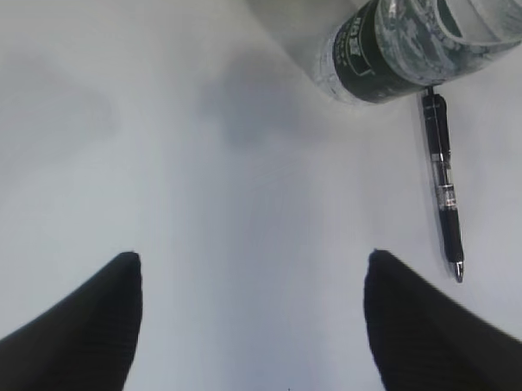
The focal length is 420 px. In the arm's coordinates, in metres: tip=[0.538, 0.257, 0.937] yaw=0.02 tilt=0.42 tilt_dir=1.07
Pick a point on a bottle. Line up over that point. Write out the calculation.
Bottle: at (401, 54)
Where the gripper would land: (196, 216)
Error right in the picture ≈ 0.085 m
Error up in the picture ≈ 0.084 m
Picture right, in the arm's axes = (cos(yaw), sin(yaw)) = (cos(0.02), sin(0.02)) = (1.000, 0.020)
Picture up, in the arm's axes = (-sin(yaw), cos(yaw)) = (-0.020, 1.000)
Move = error right × picture right + error up × picture up = 0.085 × (1.000, 0.020) + 0.084 × (-0.020, 1.000) = (0.083, 0.086) m
New position = tip + move = (0.538, 0.257) + (0.083, 0.086) = (0.621, 0.343) m
Length of the move = √(0.083² + 0.086²) = 0.120 m
Lined up already (within 0.02 m)? 0.120 ≥ 0.02, so no
